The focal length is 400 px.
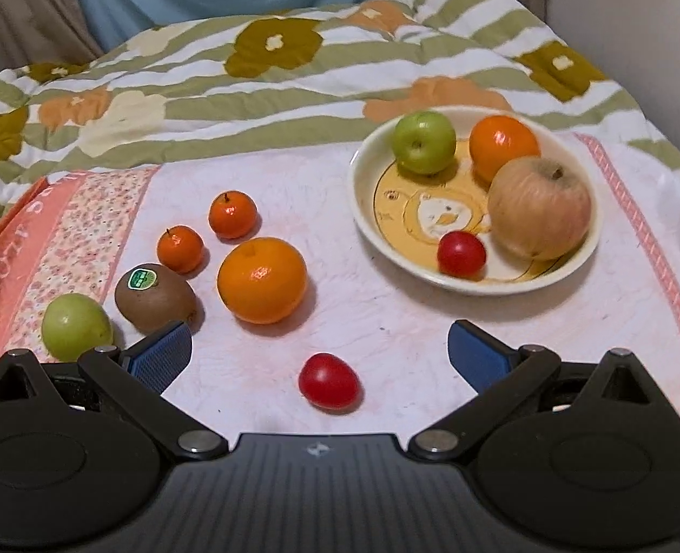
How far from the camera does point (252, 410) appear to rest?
0.235 meters

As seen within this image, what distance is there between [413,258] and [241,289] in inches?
4.73

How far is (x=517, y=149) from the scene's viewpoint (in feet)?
0.911

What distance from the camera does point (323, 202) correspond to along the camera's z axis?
33.1 cm

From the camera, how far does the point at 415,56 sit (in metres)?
0.760

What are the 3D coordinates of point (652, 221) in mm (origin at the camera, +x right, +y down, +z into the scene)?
(280, -38, 277)

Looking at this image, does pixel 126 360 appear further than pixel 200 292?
No

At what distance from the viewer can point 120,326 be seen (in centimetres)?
27.8

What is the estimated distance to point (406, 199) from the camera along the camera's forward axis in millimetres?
316

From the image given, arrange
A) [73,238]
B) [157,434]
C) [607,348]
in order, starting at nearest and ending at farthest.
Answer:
1. [157,434]
2. [607,348]
3. [73,238]

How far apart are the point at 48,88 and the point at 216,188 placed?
43.72 inches

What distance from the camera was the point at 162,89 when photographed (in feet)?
2.772

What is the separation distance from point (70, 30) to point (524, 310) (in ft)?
5.444

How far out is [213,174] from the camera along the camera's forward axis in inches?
14.61

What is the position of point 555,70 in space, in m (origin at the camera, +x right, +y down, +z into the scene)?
(0.496, -0.441, 0.725)

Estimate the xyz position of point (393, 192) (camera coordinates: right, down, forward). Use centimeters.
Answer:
(4.4, -6.8, 32.2)

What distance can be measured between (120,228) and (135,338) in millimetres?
128

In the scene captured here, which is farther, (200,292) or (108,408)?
(200,292)

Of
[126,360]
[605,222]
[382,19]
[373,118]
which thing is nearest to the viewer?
[126,360]

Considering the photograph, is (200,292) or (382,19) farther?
(382,19)

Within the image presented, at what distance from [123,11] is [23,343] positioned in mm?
1516

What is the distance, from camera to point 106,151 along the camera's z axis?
75.7cm

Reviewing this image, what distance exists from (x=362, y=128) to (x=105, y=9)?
4.333 ft
